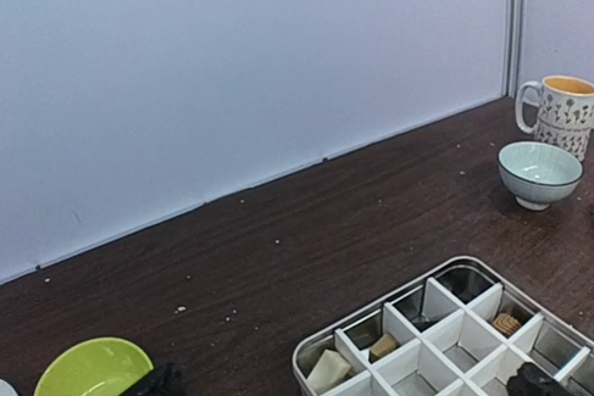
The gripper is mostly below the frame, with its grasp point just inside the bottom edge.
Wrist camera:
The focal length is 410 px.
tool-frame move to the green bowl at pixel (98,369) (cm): left: 21.4, down: 18.0, forward: 12.5
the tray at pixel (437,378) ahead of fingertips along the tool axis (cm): 12.9
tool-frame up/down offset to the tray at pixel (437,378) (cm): down: 16.4
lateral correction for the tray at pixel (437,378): right
